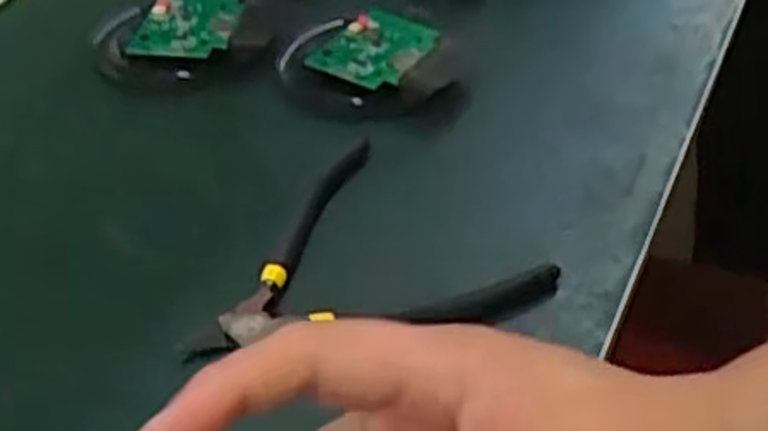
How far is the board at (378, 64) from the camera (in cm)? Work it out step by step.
Edge pixels: (284, 89), (451, 45)
Actual span ~ 8.8 cm
Span in the image = sqrt((451 - 284)**2 + (89 - 45)**2) = 173 px
Focal length ~ 1000 px
Distance = focal length * actual span / span in the image = 1000 * 8.8 / 173 = 50.9 cm
